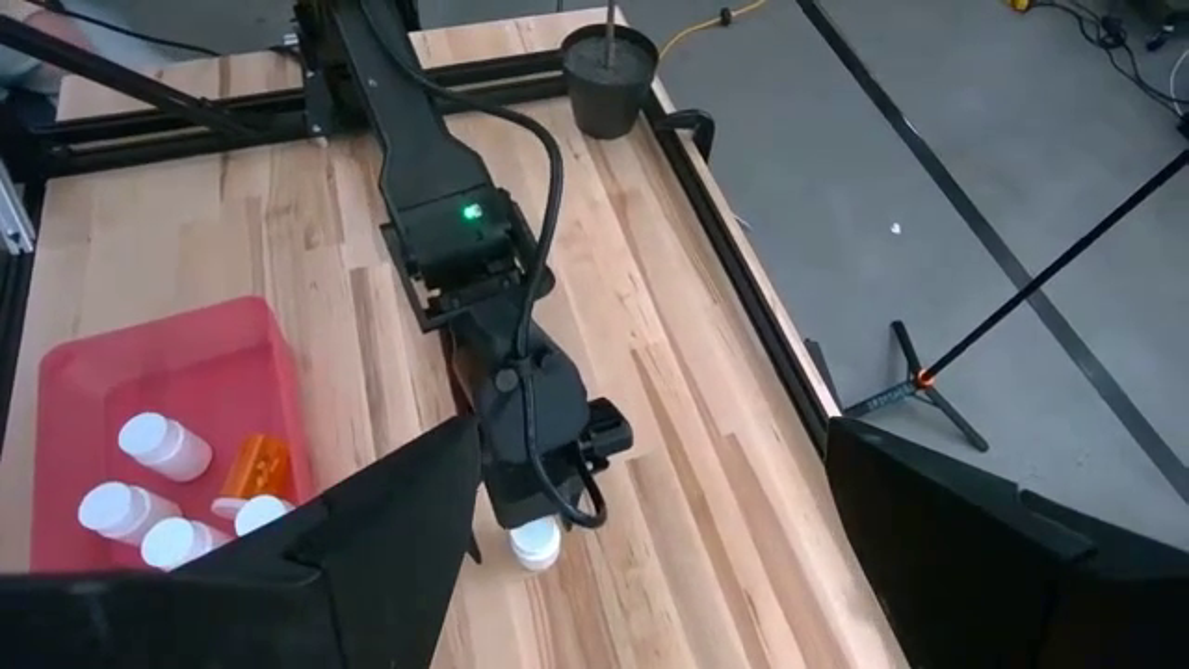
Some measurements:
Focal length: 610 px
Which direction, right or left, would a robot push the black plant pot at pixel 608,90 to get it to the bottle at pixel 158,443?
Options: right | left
left
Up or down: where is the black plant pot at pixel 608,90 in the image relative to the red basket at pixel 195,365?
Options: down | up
up
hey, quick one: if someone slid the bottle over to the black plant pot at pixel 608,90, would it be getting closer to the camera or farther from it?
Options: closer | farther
farther
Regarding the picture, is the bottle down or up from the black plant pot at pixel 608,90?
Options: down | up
down
